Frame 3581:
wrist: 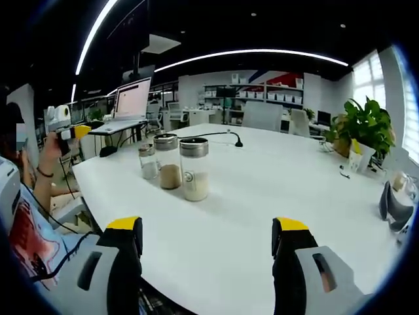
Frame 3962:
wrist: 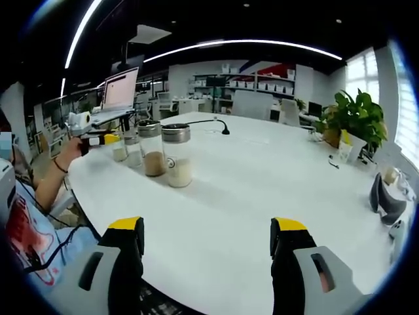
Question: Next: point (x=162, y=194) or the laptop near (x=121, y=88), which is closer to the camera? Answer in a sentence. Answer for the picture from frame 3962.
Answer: The closer one is point (x=162, y=194).

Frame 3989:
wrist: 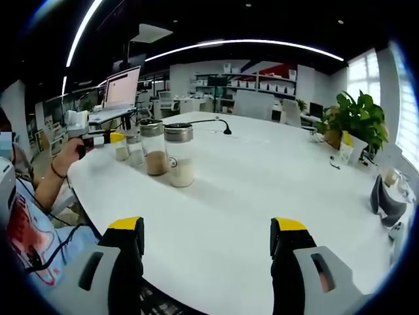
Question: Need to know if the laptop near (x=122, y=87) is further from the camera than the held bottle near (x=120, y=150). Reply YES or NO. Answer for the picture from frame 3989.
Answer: YES

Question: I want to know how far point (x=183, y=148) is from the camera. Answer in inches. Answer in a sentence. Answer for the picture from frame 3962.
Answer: I'd estimate 10.0 inches.

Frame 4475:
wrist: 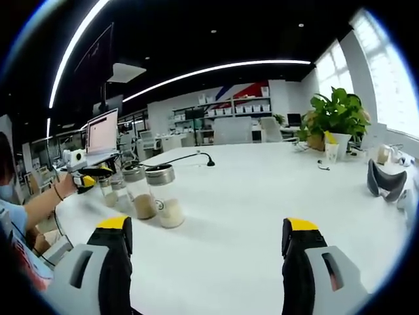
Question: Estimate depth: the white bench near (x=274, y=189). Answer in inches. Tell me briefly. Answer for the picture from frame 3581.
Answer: Around 12.3 inches.

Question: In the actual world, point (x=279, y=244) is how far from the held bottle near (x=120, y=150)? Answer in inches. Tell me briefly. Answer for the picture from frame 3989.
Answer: 17.2 inches

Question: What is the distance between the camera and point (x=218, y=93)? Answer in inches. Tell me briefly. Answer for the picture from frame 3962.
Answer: Estimated at 167.4 inches.

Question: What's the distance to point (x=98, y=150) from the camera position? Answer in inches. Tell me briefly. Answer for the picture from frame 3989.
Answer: Somewhere near 17.7 inches.

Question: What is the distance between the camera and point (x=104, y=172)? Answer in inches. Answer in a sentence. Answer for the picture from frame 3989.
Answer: It's 12.3 inches away.

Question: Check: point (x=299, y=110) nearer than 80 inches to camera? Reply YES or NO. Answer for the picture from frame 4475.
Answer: NO

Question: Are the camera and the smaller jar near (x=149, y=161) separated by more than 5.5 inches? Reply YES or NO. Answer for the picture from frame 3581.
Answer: YES

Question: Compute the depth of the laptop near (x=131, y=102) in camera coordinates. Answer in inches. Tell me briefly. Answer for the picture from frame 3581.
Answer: Estimated at 27.6 inches.

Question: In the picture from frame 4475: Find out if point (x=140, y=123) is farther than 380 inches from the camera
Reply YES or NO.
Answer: NO

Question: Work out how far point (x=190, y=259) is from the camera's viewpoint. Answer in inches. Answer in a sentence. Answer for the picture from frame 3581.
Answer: The camera is 6.1 inches from point (x=190, y=259).

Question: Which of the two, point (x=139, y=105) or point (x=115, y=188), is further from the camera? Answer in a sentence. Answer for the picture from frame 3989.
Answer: It would be point (x=139, y=105).

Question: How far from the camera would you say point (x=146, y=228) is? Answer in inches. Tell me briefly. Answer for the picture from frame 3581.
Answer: Maybe 7.9 inches.

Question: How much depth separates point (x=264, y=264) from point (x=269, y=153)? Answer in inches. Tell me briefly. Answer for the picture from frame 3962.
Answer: Just about 12.7 inches.

